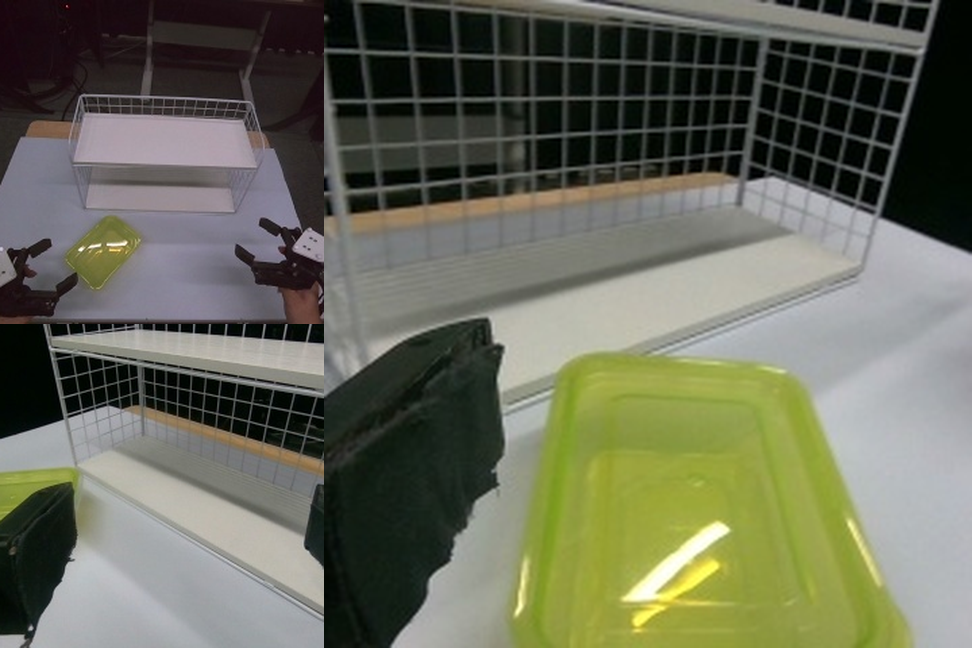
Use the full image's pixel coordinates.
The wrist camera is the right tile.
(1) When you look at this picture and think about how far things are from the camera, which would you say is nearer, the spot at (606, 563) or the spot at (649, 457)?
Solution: The spot at (606, 563).
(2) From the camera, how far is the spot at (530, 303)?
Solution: 38.1 cm.
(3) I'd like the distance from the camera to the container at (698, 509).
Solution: 25.9 cm.
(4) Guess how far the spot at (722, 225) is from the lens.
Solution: 54.4 cm.
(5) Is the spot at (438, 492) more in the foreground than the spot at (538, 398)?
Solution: Yep.
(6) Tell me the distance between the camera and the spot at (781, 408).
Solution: 28.0 cm.
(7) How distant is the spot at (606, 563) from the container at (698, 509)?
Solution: 4.8 cm.
